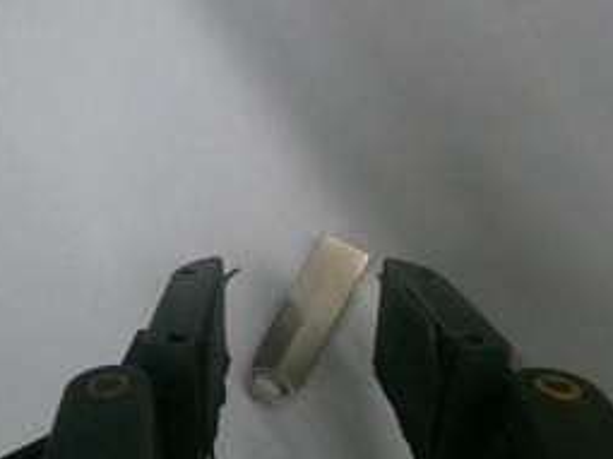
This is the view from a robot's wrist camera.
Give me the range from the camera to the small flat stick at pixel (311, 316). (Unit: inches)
about 4.6in

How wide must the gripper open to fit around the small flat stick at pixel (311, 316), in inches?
about 0.5in

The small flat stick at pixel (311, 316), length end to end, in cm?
about 4.0cm

